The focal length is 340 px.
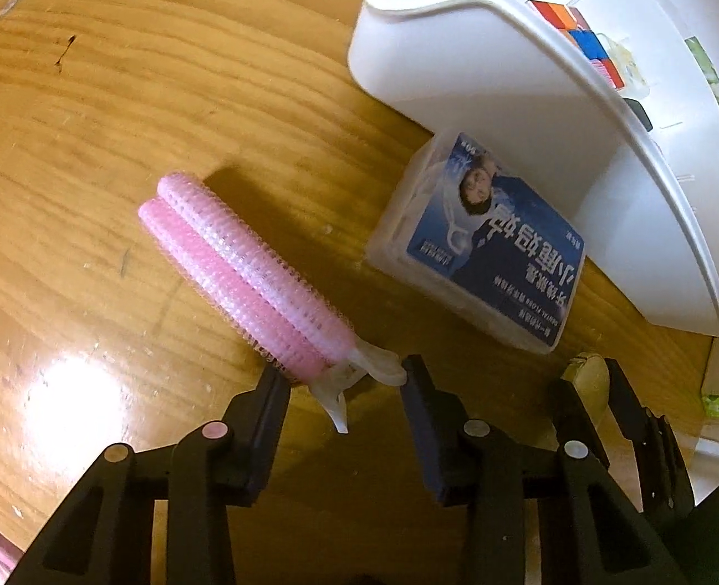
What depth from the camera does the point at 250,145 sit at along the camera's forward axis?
0.120 meters

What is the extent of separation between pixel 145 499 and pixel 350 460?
0.303 feet

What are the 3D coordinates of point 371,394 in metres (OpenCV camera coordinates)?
(0.005, 0.042, 0.137)

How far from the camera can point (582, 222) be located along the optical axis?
14.1cm

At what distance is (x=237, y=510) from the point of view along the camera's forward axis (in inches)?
4.77

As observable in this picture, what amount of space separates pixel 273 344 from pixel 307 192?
0.200ft

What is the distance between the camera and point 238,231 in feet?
0.325

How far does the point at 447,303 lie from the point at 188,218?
0.300 feet

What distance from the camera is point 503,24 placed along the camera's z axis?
62mm

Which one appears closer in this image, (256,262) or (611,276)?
(256,262)

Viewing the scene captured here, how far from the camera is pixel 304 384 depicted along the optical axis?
0.346ft

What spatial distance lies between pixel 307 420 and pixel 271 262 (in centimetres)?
6.7

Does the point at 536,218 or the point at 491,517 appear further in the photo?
the point at 536,218

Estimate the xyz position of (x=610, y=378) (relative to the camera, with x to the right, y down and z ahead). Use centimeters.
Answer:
(15.5, 5.5, 16.3)

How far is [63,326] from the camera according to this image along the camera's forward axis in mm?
99

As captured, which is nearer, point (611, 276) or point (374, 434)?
point (374, 434)

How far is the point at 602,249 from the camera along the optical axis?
15.2cm

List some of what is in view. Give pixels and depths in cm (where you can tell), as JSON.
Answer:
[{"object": "coloured cube", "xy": [581, 34], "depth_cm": 10.7}, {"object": "wooden table", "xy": [65, 129]}, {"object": "blue label", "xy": [481, 240], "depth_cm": 11.1}, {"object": "white bin", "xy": [481, 73], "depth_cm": 8.7}, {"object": "pink hair-roller clip", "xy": [243, 273], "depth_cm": 9.8}]
